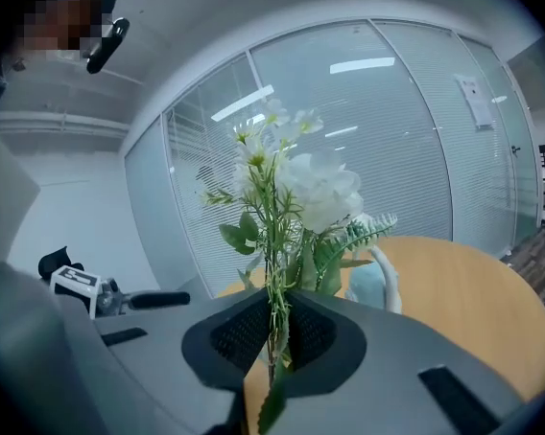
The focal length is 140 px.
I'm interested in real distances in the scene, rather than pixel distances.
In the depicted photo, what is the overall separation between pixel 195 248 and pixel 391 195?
5.242ft

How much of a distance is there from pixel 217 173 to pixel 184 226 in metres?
0.619

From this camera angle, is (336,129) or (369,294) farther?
(336,129)

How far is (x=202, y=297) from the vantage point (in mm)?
1388

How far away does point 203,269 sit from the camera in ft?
4.208

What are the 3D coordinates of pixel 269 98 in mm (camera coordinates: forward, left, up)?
(830, 31, 817)

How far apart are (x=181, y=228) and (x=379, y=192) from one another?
63.50 inches

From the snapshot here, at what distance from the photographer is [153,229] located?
1452 millimetres

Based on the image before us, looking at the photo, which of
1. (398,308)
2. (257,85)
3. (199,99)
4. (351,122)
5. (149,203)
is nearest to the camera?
(398,308)

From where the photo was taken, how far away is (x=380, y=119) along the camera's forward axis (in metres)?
0.643

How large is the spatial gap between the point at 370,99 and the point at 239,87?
924 mm

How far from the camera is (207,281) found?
1.297 m

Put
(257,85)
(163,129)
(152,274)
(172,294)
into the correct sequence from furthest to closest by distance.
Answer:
1. (152,274)
2. (163,129)
3. (257,85)
4. (172,294)

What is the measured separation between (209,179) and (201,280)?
990mm

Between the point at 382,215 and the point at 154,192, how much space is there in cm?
204.3

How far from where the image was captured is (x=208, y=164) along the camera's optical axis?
1061mm

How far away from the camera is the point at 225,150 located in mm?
994

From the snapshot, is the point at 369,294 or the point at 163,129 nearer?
the point at 369,294

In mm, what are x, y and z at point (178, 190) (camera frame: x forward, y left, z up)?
(1211, 866, 253)

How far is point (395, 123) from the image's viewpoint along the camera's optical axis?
61.4 cm

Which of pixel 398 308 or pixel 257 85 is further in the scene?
pixel 257 85

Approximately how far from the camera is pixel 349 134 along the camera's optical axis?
0.726 metres

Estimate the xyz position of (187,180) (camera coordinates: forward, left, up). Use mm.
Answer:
(1159, 744, 323)
